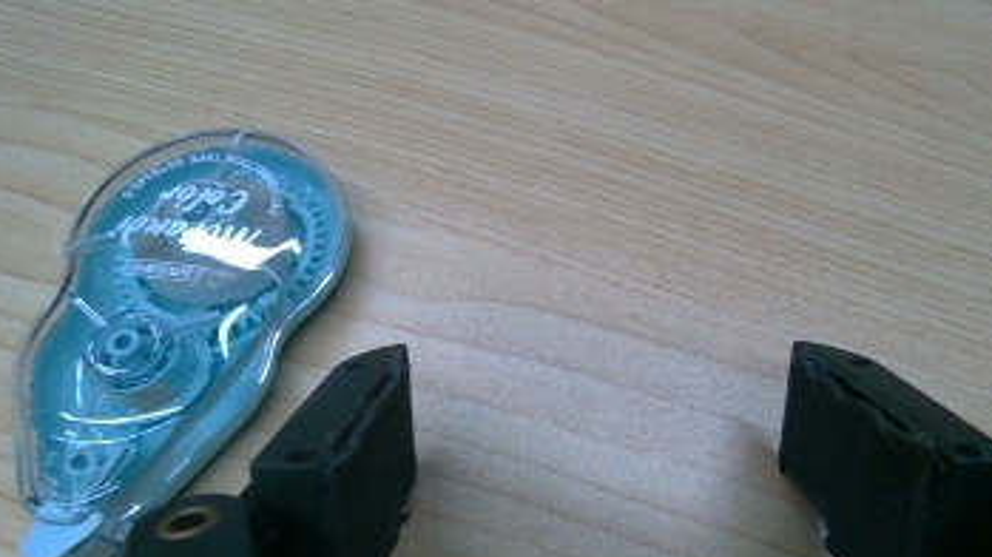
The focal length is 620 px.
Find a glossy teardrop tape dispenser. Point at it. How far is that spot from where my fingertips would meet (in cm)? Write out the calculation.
Where the fingertips would meet: at (593, 376), depth ≈ 11.2 cm
Glossy teardrop tape dispenser: at (211, 234), depth ≈ 11.7 cm
Ahead = object depth − fingertip depth = 11.7 − 11.2 = 0.5 cm
Right of the fingertips ≈ -7.2 cm
Down from the fingertips ≈ -2.7 cm
Distance = √(ahead² + right² + down²) = √(0.5² + (-7.2)² + (-2.7)²) = 7.7 cm
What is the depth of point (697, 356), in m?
0.120
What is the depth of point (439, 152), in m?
0.147
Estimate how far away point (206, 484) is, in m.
0.107
